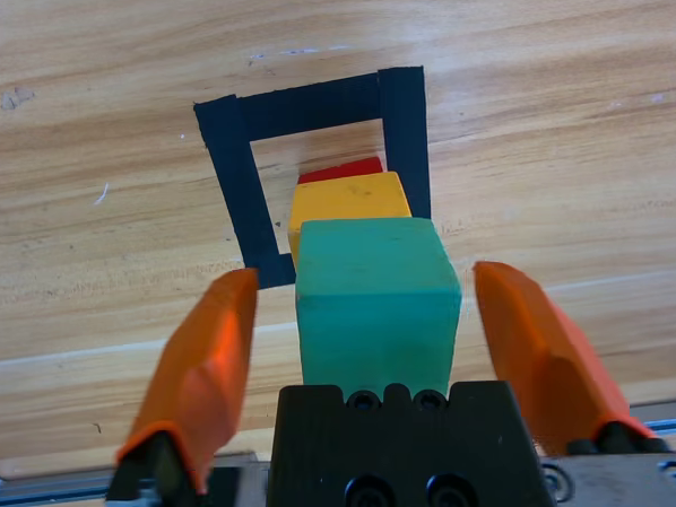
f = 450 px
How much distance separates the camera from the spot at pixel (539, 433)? ~10.4 cm
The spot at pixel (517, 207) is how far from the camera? ~22.7 cm
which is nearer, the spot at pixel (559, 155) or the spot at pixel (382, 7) the spot at pixel (382, 7)
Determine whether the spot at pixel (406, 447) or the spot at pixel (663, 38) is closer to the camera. the spot at pixel (406, 447)
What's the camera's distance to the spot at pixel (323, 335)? ~11.0 cm
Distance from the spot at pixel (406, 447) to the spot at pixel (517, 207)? ~18.6 cm
